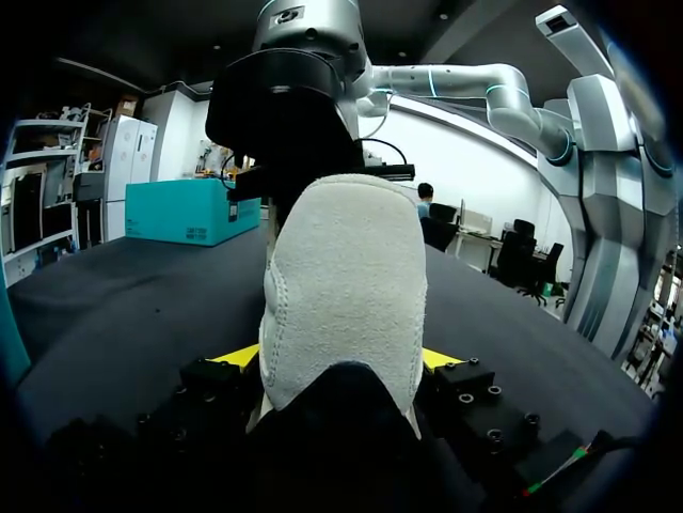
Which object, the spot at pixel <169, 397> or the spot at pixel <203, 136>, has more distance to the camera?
The spot at pixel <203, 136>
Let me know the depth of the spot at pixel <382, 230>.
7.9 centimetres
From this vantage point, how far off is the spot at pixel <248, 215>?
61.5 centimetres
